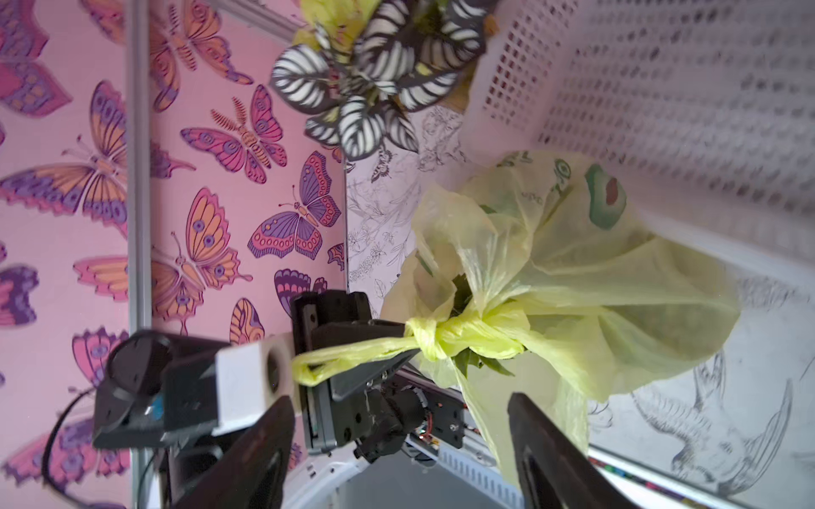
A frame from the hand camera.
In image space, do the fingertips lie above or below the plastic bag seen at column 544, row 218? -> below
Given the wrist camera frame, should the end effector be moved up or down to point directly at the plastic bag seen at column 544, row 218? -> up
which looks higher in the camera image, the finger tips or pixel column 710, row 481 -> the finger tips
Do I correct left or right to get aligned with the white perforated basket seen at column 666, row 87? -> right
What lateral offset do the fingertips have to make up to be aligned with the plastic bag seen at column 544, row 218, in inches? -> right 3.7
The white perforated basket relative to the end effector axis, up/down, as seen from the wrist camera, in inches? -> up 3.8
